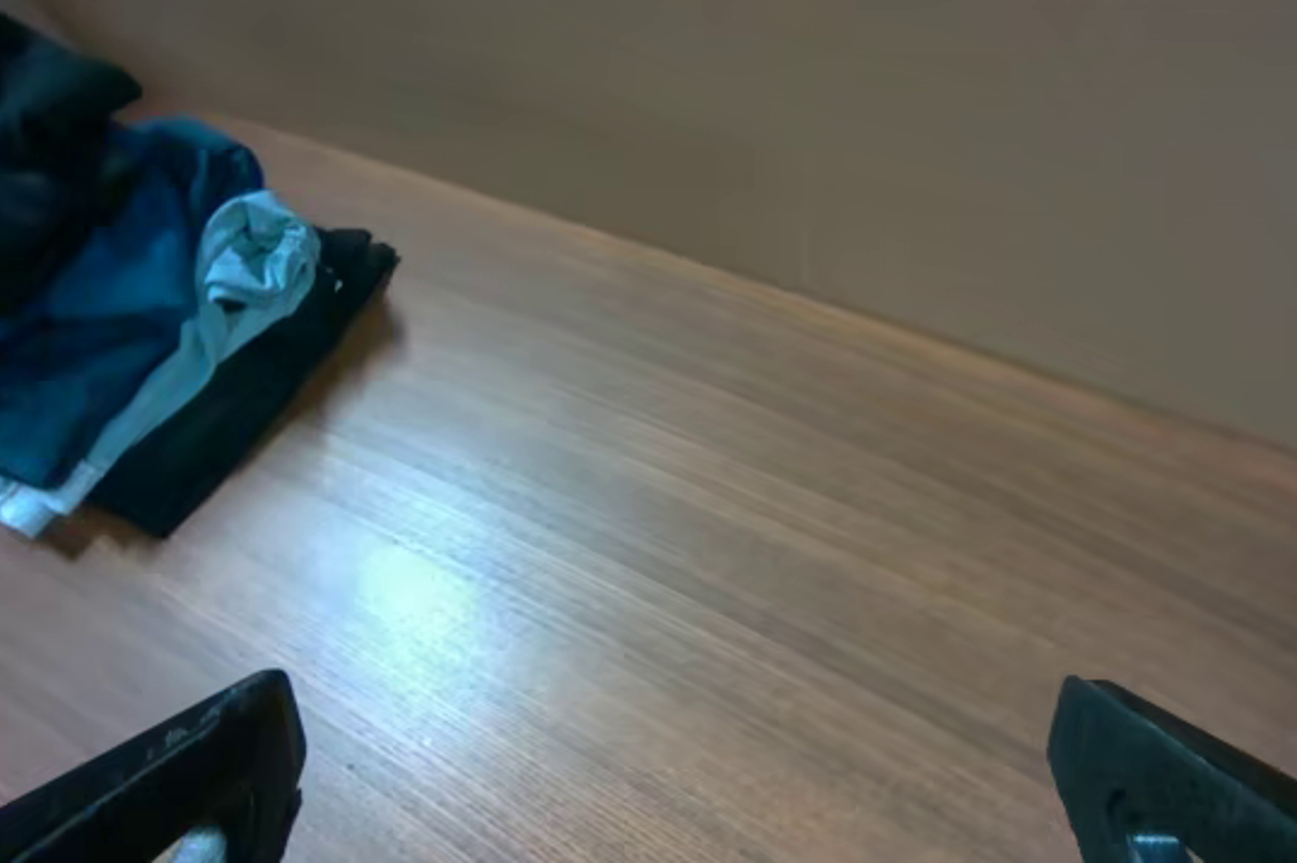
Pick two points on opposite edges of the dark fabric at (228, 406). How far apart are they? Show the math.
Physical span ≈ 25.8 cm
Edges: (127, 519), (375, 243)
Span in the image = √((375 - 127)² + (519 - 243)²) = 371 px
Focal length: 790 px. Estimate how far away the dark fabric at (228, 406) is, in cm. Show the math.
Depth = focal length × physical span / span in the image = 790 × 25.8 / 371 = 54.9 cm
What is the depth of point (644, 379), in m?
0.531
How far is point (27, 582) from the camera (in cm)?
50.3
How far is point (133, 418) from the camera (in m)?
0.491
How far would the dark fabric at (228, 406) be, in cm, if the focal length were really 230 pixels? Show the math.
Depth = focal length × physical span / span in the image = 230 × 25.8 / 371 = 16.0 cm
